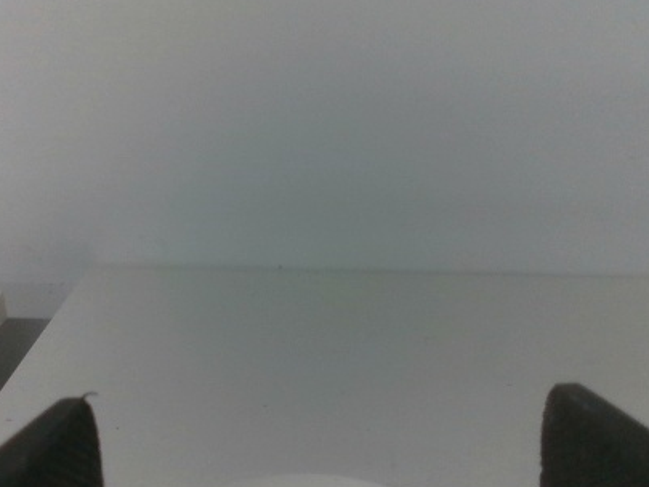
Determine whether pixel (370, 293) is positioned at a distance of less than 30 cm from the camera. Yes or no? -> No.
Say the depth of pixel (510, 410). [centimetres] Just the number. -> 46.3
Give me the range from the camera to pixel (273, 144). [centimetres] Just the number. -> 60.5
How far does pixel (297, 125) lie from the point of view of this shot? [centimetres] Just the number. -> 60.0
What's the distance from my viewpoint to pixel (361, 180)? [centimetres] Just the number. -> 61.8
